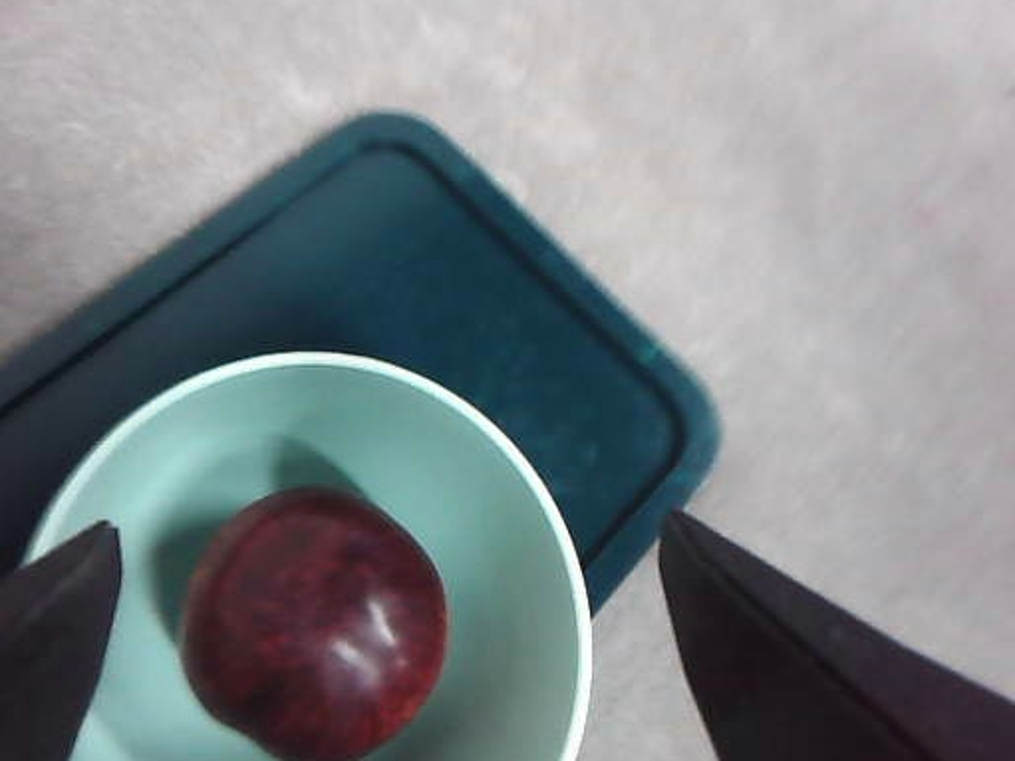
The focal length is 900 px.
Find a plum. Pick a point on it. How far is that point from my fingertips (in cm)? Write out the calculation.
Where the fingertips would meet: at (401, 541), depth ≈ 12.3 cm
Plum: at (314, 624), depth ≈ 19.5 cm
Forward = object depth - fingertip depth = 19.5 - 12.3 = 7.2 cm
Right of the fingertips ≈ -1.8 cm
Down from the fingertips ≈ 3.5 cm
Total distance = √(forward² + right² + down²) = √(7.2² + (-1.8)² + 3.5²) = 8.2 cm
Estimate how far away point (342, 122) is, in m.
0.31
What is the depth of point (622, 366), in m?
0.29
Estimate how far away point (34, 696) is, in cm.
9.9
